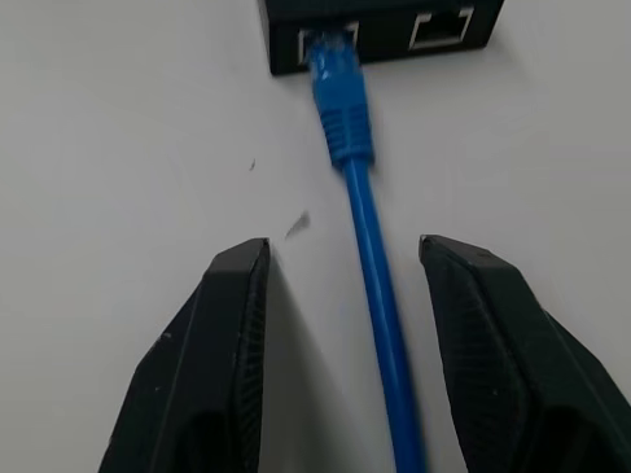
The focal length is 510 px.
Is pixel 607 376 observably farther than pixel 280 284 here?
No

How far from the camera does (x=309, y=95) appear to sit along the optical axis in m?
0.129

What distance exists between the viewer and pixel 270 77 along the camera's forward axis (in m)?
0.130

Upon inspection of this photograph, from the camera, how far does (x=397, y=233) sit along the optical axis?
0.113 metres

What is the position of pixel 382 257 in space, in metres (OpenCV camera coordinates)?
(0.014, 0.004, 0.106)

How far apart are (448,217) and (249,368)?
6.4cm

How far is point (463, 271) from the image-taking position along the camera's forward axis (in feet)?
0.254

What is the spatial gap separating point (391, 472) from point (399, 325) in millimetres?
26

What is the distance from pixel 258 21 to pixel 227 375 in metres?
0.107

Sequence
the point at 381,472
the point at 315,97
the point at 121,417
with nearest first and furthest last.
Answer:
the point at 121,417
the point at 381,472
the point at 315,97

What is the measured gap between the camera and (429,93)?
13.1 centimetres

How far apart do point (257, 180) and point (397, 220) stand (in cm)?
3.3

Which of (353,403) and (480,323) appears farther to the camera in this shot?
(353,403)

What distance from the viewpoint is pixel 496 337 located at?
6.7cm

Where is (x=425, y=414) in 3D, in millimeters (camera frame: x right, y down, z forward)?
(21, 33, 98)

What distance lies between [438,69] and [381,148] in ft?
0.099

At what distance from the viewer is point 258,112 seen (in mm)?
126

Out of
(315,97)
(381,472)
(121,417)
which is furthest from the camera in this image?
(315,97)

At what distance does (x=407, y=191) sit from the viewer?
11.8cm

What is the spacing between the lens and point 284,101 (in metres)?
0.128

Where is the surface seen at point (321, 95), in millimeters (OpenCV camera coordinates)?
(1, -32, 115)

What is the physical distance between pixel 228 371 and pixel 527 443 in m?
0.037
